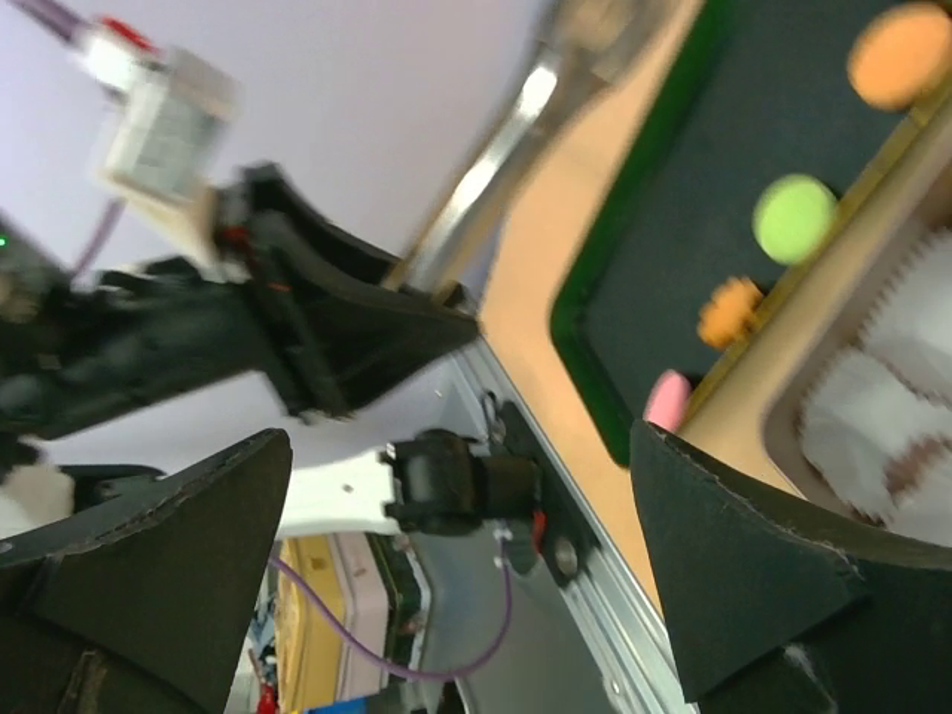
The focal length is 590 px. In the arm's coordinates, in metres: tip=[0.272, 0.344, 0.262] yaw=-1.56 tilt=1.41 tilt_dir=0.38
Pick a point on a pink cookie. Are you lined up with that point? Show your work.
Pink cookie: at (670, 397)
Going straight down, the gripper lands at: (931, 465)
Gap right in the image ≈ -0.146 m
Gap up in the image ≈ 0.060 m
Image right, in the arm's axes = (cos(yaw), sin(yaw)) = (cos(-1.56), sin(-1.56)) = (0.011, -1.000)
Image up, in the arm's axes = (-sin(yaw), cos(yaw)) = (1.000, 0.011)
Move = gap right * image right + gap up * image up = -0.146 * (0.011, -1.000) + 0.060 * (1.000, 0.011) = (0.058, 0.147) m
Target = tip + move = (0.272, 0.344) + (0.058, 0.147) = (0.330, 0.491) m
Distance to move = sqrt(0.058^2 + 0.147^2) = 0.158 m
Lined up (within 0.02 m)? 0.158 >= 0.02, so no
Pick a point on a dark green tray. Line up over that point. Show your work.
Dark green tray: at (759, 104)
Going straight down, the gripper lands at: (931, 465)
Gap right in the image ≈ -0.053 m
Gap up in the image ≈ 0.215 m
Image right, in the arm's axes = (cos(yaw), sin(yaw)) = (cos(-1.56), sin(-1.56)) = (0.011, -1.000)
Image up, in the arm's axes = (-sin(yaw), cos(yaw)) = (1.000, 0.011)
Move = gap right * image right + gap up * image up = -0.053 * (0.011, -1.000) + 0.215 * (1.000, 0.011) = (0.214, 0.055) m
Target = tip + move = (0.272, 0.344) + (0.214, 0.055) = (0.486, 0.399) m
Distance to move = sqrt(0.214^2 + 0.055^2) = 0.221 m
Lined up before moving (within 0.02 m)? 0.221 >= 0.02, so no
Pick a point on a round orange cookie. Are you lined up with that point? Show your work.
Round orange cookie: at (900, 58)
Going straight down, the gripper lands at: (931, 465)
Gap right in the image ≈ 0.024 m, ignoring height (the point only appears left of the landing spot because of the viewpoint)
Gap up in the image ≈ 0.177 m
Image right, in the arm's axes = (cos(yaw), sin(yaw)) = (cos(-1.56), sin(-1.56)) = (0.011, -1.000)
Image up, in the arm's axes = (-sin(yaw), cos(yaw)) = (1.000, 0.011)
Move = gap right * image right + gap up * image up = 0.024 * (0.011, -1.000) + 0.177 * (1.000, 0.011) = (0.177, -0.022) m
Target = tip + move = (0.272, 0.344) + (0.177, -0.022) = (0.449, 0.322) m
Distance to move = sqrt(0.177^2 + (-0.022)^2) = 0.178 m
Lined up (within 0.02 m)? 0.178 >= 0.02, so no
